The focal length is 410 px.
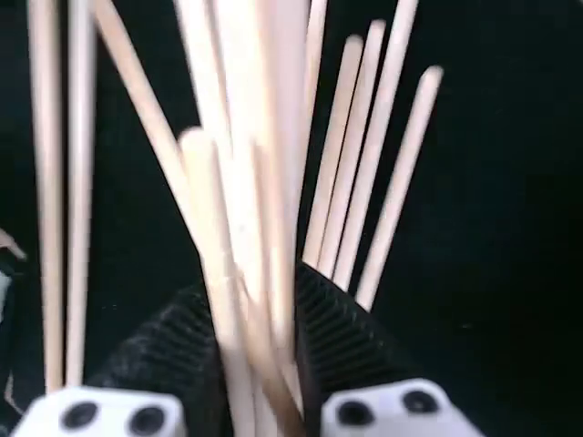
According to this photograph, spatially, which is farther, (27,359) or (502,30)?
(27,359)

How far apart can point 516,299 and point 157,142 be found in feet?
0.461

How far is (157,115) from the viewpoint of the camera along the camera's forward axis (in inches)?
5.76

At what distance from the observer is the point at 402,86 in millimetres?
139

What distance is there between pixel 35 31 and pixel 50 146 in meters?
0.040

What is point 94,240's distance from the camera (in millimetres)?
157

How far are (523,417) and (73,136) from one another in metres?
0.198

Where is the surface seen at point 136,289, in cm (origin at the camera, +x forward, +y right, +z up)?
(15.9, -5.8, -2.9)

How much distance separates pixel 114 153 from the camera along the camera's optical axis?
15.1cm

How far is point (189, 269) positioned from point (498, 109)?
12.2cm

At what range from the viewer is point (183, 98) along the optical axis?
145 millimetres

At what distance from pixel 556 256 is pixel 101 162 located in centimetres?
16.5

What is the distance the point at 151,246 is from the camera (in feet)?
0.511

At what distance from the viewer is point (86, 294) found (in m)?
0.162

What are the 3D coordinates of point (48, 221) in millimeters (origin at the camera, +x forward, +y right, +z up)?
(157, -90, -3)

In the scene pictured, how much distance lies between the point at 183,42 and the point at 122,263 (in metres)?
0.084

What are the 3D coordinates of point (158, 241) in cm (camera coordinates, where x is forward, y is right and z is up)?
(15.5, -4.8, -1.1)

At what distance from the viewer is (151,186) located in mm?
152

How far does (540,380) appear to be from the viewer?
0.505 feet
